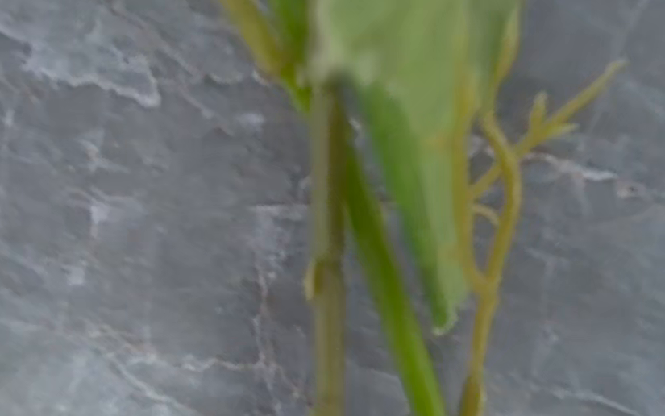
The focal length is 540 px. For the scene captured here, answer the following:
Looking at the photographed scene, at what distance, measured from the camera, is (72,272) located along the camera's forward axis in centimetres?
8.6

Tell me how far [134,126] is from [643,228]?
3.12 inches

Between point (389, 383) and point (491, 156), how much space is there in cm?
3.7

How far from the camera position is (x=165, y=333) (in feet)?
0.286

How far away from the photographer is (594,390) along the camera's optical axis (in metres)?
0.088

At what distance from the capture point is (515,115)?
3.31 inches

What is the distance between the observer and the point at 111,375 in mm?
88

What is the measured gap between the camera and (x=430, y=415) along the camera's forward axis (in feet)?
0.283

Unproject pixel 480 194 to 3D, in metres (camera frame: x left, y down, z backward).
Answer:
(-0.023, -0.001, -0.085)

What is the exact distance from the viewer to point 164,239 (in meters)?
0.086

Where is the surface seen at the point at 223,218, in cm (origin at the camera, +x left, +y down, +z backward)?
(1.7, 0.2, -8.5)

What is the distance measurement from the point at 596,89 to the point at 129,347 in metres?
0.082

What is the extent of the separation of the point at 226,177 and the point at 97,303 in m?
0.029

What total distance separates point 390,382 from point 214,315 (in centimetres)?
3.1

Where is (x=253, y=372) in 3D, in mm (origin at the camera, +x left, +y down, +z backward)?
(13, 26, -88)

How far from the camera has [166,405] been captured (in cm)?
8.8

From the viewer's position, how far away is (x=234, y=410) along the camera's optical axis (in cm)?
8.8
